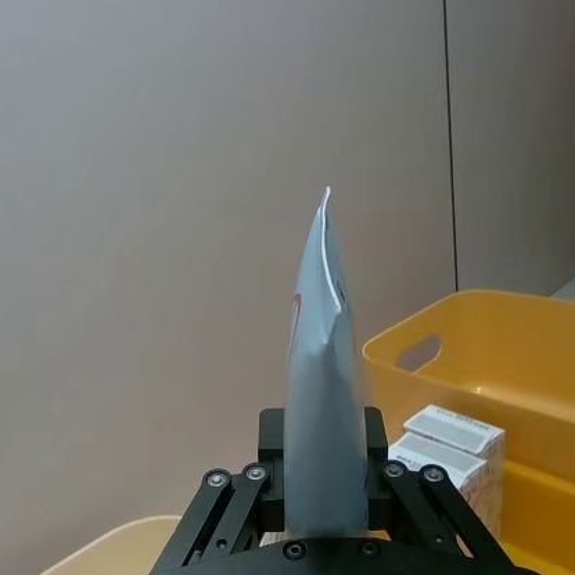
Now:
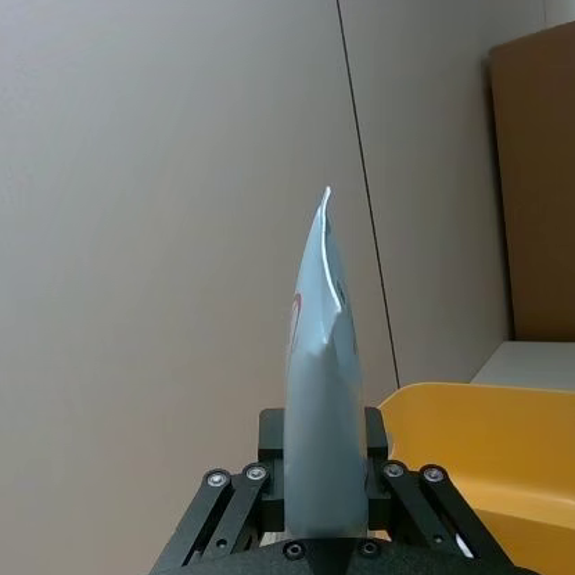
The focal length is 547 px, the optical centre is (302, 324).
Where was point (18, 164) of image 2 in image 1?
[81, 14]
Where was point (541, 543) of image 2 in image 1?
[560, 441]
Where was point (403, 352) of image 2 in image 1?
[467, 260]
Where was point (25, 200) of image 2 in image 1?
[87, 51]
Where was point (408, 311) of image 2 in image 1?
[477, 218]
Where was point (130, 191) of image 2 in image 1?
[190, 54]
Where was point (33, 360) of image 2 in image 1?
[90, 208]
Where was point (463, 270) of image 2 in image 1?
[548, 184]
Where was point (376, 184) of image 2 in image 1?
[457, 77]
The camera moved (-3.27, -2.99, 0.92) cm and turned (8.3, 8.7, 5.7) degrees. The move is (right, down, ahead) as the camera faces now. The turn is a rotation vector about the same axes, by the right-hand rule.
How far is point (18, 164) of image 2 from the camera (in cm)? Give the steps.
Same point in image 1: (81, 14)
Lens distortion: small
With the camera's turn undone = (81, 14) rotated by (-8.3, -8.7, -5.7) degrees = (-31, 119)
Disparity in x = -31 - 18 = -49 px
Pixels from centre = -31 - 302 = -333 px
Depth = (focal length * move right - pixels from centre * move ahead) / disparity = (547 * (-3.27) - (-333) * 0.92) / (-49) = (-1788.69 - (-306.36)) / (-49) = -1482.33 / (-49) = 30.3 cm
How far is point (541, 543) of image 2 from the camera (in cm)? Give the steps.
Same point in image 1: (560, 441)
Lens distortion: small
With the camera's turn undone = (560, 441) rotated by (-8.3, -8.7, -5.7) degrees = (486, 495)
Disparity in x = 486 - 541 = -55 px
Pixels from centre = 486 - 302 = 184 px
Depth = (focal length * move right - pixels from centre * move ahead) / disparity = (547 * (-3.27) - 184 * 0.92) / (-55) = (-1788.69 - 169.28) / (-55) = -1957.97 / (-55) = 35.6 cm
